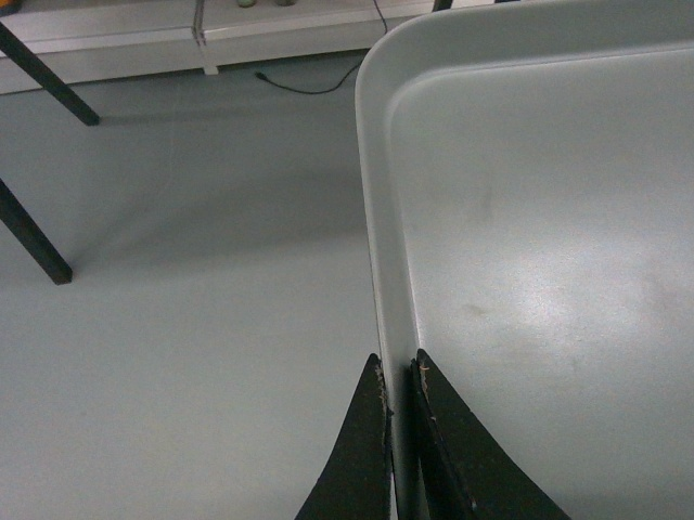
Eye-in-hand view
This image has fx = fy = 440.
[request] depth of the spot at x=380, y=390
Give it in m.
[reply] 0.081 m
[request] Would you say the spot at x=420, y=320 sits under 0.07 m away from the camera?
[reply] No
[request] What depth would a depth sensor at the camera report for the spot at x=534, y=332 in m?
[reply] 0.104 m
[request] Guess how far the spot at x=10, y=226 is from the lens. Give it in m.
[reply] 0.913 m
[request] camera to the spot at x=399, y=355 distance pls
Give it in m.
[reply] 0.096 m
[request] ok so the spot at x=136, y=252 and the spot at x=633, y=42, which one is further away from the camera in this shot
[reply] The spot at x=136, y=252
